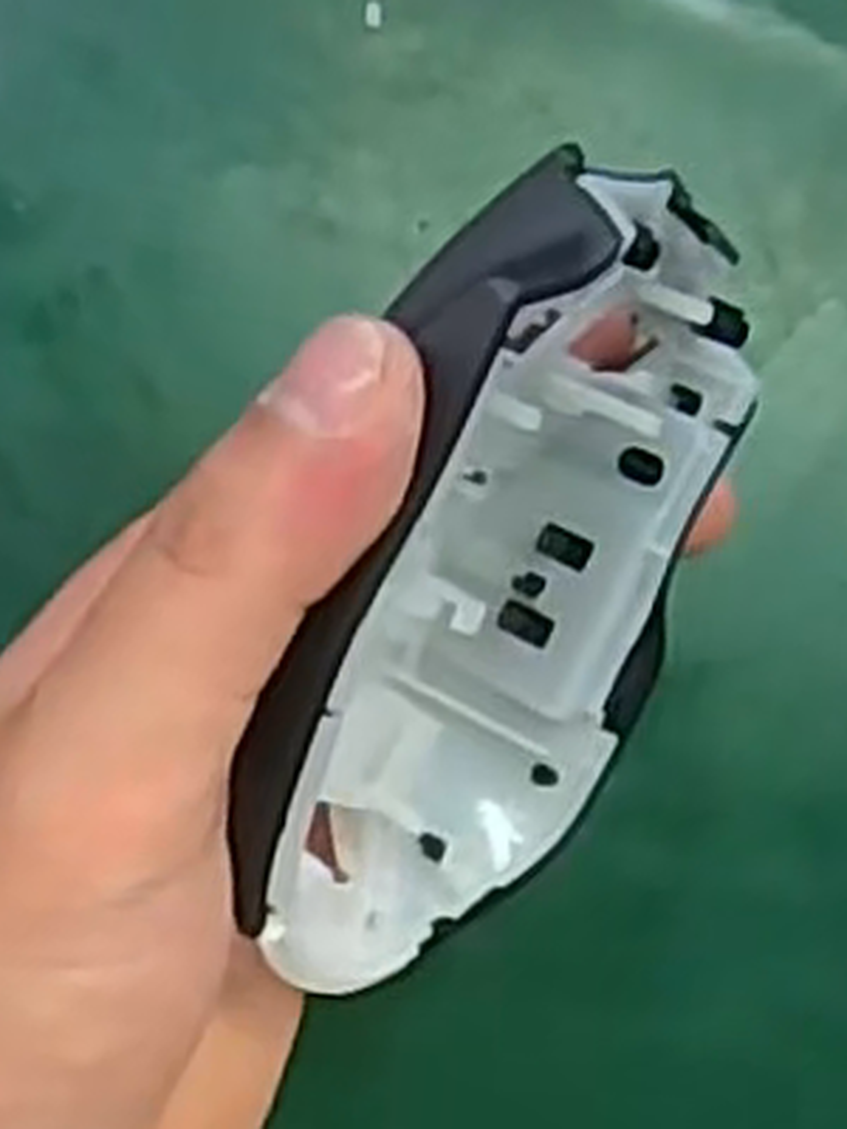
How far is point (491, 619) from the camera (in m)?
0.232
